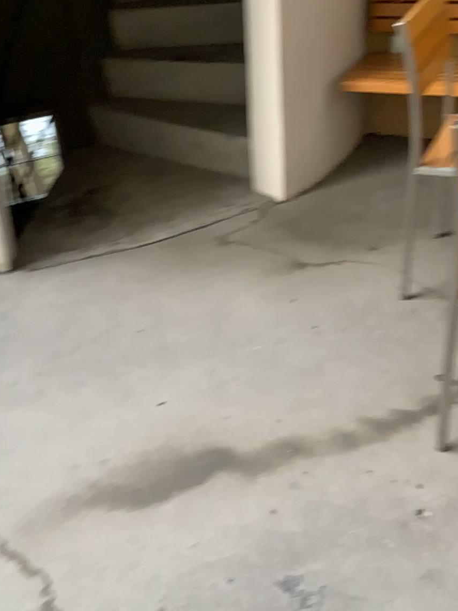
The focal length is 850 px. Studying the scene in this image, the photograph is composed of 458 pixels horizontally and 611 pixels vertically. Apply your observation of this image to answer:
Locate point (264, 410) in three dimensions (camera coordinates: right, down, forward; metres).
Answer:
(0.10, 0.28, 2.31)

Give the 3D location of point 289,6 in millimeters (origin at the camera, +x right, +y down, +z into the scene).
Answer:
(219, -1089, 3091)

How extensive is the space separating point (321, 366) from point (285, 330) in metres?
0.21

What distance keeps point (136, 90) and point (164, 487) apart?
2373 mm

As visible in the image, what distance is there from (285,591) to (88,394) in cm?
86

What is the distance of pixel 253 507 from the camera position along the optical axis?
2007mm

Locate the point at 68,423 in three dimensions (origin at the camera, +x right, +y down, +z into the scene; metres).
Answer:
(-0.43, 0.32, 2.30)

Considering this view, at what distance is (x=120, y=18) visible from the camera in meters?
3.93

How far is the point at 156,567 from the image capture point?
73.4 inches

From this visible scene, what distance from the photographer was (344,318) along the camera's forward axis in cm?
265

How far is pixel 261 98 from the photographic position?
3.17 m

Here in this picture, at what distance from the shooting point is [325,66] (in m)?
3.39

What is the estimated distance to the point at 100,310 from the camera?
109 inches

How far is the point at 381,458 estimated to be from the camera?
6.99 ft

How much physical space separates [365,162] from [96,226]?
121cm

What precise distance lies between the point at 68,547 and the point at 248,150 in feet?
6.12

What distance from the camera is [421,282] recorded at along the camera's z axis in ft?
9.18
